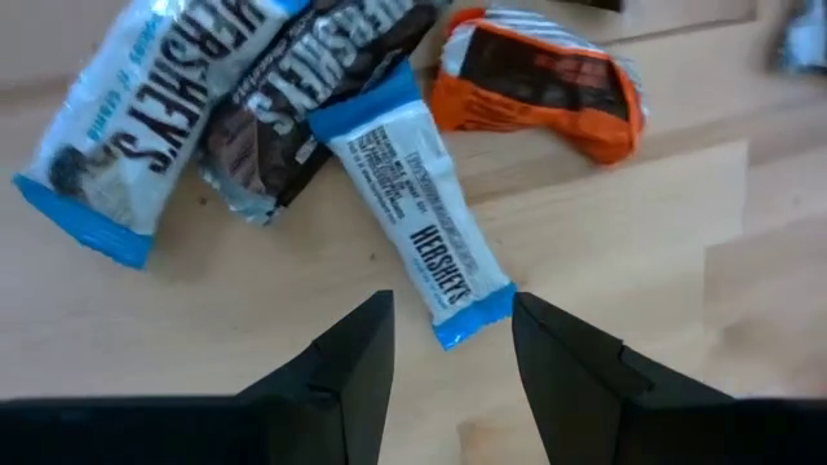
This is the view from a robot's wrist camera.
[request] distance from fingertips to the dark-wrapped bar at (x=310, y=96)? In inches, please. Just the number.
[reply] 2.7
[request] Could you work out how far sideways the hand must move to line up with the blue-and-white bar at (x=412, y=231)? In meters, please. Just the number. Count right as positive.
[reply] -0.012
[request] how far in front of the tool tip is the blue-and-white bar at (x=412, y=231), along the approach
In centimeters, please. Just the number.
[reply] 2.4
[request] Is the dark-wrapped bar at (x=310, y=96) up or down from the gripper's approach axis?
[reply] up
